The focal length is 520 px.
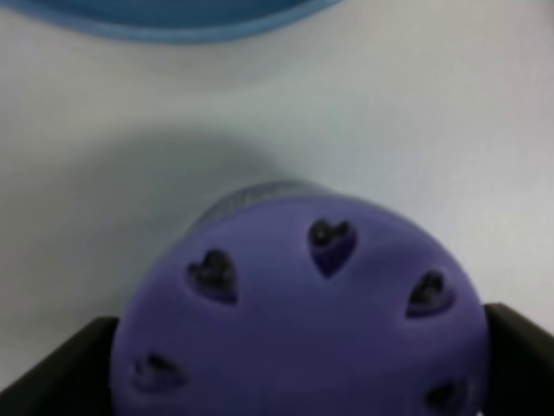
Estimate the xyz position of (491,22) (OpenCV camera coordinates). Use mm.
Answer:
(63, -57, 160)

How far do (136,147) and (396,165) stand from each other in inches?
3.04

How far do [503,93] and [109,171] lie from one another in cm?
12.0

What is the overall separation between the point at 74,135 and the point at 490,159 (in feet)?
0.409

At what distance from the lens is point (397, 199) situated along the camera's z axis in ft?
0.542

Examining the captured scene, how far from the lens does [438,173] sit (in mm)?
164

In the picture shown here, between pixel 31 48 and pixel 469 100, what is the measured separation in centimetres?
12.5

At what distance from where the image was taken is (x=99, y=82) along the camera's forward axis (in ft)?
0.466

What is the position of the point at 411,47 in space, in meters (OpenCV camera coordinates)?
(0.038, -0.048, 0.156)

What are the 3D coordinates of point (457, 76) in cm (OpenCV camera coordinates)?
(5.3, -4.1, 16.0)

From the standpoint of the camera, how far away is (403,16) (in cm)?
15.5

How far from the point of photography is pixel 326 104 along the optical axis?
0.154m

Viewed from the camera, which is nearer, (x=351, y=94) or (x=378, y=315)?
(x=378, y=315)

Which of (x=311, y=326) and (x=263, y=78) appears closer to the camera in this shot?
(x=311, y=326)

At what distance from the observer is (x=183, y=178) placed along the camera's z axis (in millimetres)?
153

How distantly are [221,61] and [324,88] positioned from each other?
3.0cm

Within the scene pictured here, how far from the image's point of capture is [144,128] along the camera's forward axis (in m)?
0.146

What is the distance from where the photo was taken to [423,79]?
15.8 centimetres

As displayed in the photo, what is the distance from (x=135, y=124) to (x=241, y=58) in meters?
0.035

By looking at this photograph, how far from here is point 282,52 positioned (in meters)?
0.149

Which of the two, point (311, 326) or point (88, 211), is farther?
point (88, 211)
